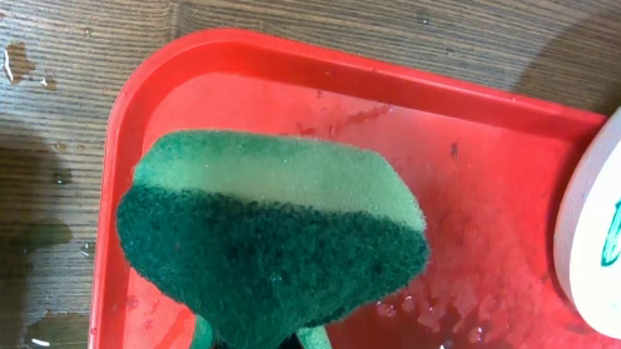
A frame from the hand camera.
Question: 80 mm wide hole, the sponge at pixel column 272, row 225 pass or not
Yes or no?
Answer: Yes.

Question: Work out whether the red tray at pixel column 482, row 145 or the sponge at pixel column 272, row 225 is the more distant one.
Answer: The red tray.

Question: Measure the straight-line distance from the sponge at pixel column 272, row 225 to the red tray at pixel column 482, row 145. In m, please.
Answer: Around 0.188 m.

